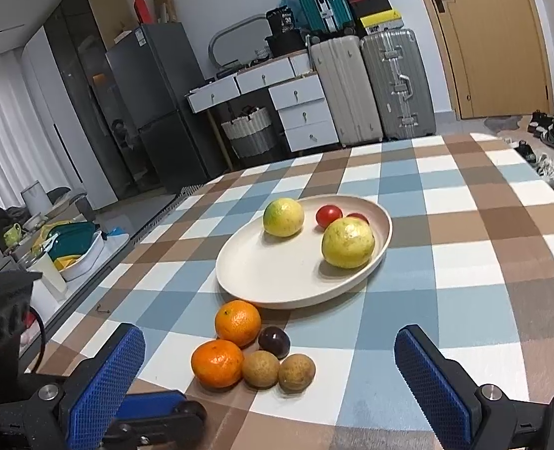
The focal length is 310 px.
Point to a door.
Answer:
(489,6)

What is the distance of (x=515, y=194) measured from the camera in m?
0.305

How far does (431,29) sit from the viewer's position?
5.522ft

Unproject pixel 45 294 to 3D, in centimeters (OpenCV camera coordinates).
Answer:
(-62.3, 17.6, 63.5)

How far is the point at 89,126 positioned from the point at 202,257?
10.099 ft

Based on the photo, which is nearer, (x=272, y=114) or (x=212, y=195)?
(x=212, y=195)

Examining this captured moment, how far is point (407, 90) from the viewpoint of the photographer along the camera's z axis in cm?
157.5

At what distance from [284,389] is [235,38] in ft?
8.378

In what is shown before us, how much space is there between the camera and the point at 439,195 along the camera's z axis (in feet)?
1.195

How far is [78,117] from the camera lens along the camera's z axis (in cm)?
261.2

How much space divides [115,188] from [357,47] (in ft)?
9.070

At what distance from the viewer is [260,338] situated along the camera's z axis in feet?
0.758

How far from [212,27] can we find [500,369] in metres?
2.757

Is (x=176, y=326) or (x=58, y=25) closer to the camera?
(x=176, y=326)

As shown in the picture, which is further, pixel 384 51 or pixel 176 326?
pixel 384 51

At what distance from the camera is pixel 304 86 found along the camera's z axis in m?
1.812

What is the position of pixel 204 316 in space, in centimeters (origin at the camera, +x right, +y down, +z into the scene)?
(-7.7, 9.6, 30.7)

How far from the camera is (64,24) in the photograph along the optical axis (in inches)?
78.47
